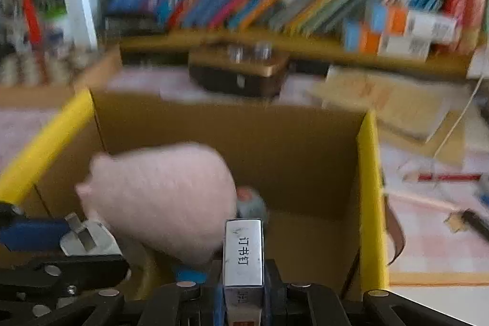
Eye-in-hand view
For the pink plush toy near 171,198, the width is 2.6 in.
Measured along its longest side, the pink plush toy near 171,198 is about 3.9 in.
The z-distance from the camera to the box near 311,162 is 10.7 in.
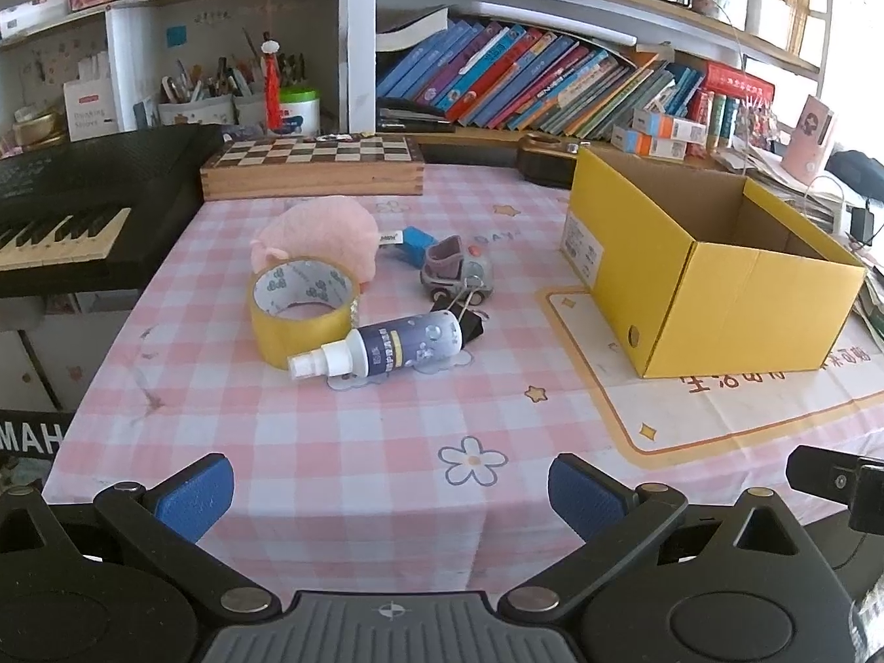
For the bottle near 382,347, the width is 1.2 in.
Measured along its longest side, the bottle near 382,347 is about 4.5 in.
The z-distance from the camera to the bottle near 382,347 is 12.1 in.
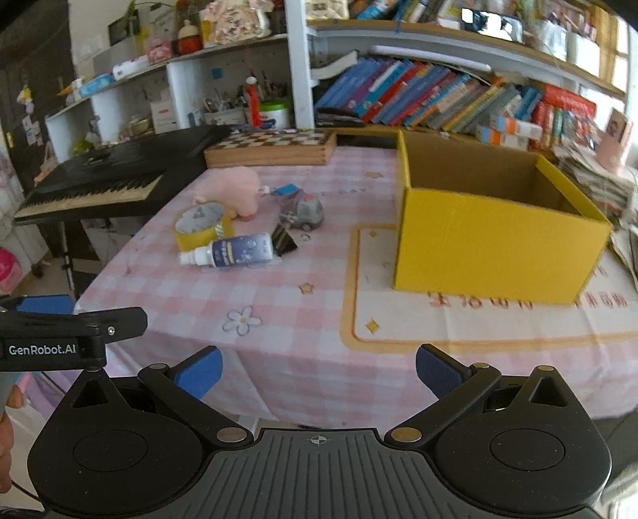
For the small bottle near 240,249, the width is 1.2 in.
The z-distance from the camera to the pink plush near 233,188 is 15.2 in.
